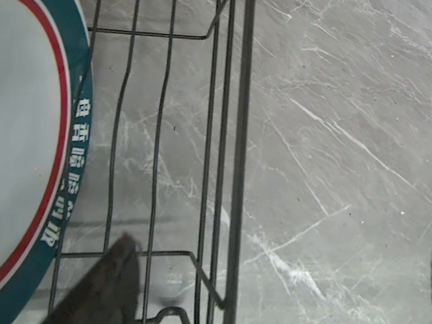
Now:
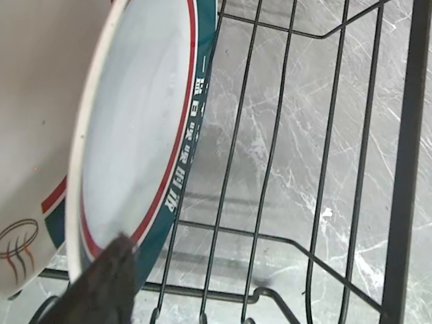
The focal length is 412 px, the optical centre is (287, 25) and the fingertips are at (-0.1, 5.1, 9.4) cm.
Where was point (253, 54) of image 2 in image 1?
[136, 65]
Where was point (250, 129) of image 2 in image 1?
[143, 145]
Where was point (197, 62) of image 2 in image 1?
[71, 84]
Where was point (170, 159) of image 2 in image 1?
[46, 191]
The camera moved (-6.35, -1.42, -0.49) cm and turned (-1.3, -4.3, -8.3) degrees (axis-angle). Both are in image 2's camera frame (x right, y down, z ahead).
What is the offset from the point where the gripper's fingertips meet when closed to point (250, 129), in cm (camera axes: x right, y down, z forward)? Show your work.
Same point in image 1: (143, 145)
Lens distortion: small
Corrected for the turn = (143, 145) rotated by (1.3, 4.3, 8.3) degrees = (163, 113)
Shift in x = 163 - 250 = -87 px
Pixels from centre = 163 - 287 = -124 px
Depth = (focal length * move right - pixels from centre * move ahead) / shift = (412 * (-6.35) - (-124) * (-0.49)) / (-87) = (-2616.2 - 60.76) / (-87) = -2676.96 / (-87) = 30.8 cm
Right of the camera ~ -2.8 cm
Down from the camera ~ 7.3 cm
Offset = (right, down, depth) - fingertips = (-2.8, 7.3, 30.8) - (-0.1, 5.1, 9.4) = (-2.7, 2.2, 21.4) cm
Between the fingers? no
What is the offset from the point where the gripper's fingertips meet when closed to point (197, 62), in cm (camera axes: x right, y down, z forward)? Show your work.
Same point in image 1: (71, 84)
Lens distortion: small
Corrected for the turn = (71, 84) rotated by (1.3, 4.3, 8.3) degrees = (104, 44)
Shift in x = 104 - 197 = -93 px
Pixels from centre = 104 - 287 = -183 px
Depth = (focal length * move right - pixels from centre * move ahead) / shift = (412 * (-6.35) - (-183) * (-0.49)) / (-93) = (-2616.2 - 89.67) / (-93) = -2705.87 / (-93) = 29.1 cm
Right of the camera ~ -6.4 cm
Down from the camera ~ 2.4 cm
Offset = (right, down, depth) - fingertips = (-6.4, 2.4, 29.1) - (-0.1, 5.1, 9.4) = (-6.3, -2.7, 19.7) cm
Between the fingers? no
